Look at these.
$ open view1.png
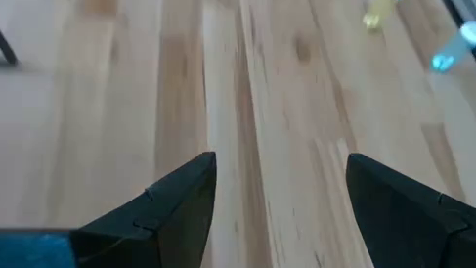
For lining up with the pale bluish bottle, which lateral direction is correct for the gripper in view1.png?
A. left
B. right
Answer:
B. right
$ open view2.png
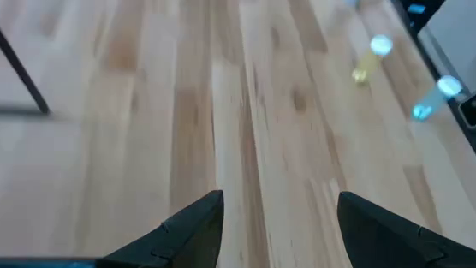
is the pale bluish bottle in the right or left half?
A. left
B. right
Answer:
B. right
